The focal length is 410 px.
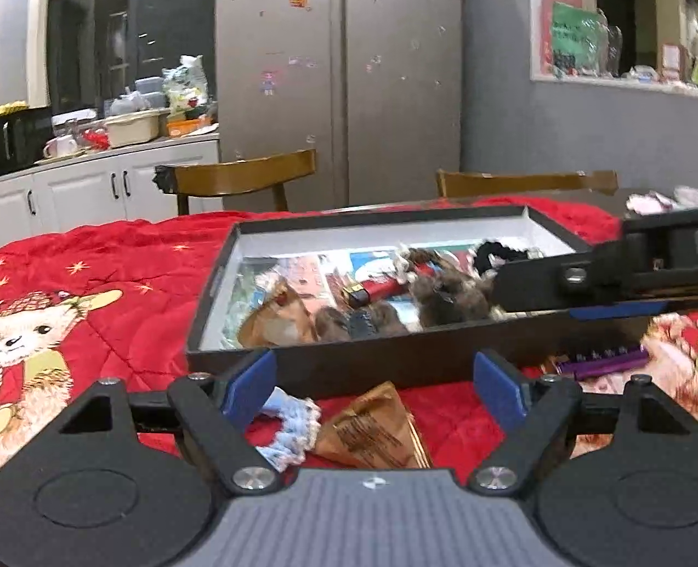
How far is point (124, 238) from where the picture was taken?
1.526ft

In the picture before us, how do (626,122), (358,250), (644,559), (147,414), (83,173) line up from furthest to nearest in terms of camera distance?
(83,173) → (626,122) → (358,250) → (147,414) → (644,559)

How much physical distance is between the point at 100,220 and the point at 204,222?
1.414 m

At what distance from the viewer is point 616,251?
0.327ft

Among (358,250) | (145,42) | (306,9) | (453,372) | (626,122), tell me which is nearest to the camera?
(453,372)

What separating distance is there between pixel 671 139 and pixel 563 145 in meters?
0.405

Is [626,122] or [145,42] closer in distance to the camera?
[626,122]

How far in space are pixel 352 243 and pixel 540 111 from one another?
1100mm

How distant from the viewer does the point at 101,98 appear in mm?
1744

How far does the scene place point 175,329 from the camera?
0.302 m

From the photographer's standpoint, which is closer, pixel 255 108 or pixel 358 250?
pixel 358 250

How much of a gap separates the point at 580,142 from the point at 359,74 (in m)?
0.780

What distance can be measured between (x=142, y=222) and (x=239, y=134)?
34.92 inches

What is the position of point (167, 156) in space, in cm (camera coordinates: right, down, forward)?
(-77.3, -52.4, 155.7)

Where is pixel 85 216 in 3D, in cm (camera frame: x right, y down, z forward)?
(-117.6, -27.8, 153.6)

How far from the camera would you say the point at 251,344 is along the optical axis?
26.0 cm

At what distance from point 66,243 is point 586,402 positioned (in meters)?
0.596

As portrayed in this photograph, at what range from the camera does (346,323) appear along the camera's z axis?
0.825ft

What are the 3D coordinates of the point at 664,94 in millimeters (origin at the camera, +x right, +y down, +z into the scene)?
(763, -454, 699)

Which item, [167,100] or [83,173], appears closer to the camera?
[83,173]

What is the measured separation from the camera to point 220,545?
0.046 meters

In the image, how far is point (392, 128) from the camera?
56.26 inches

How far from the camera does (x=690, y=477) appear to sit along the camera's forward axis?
0.150 ft
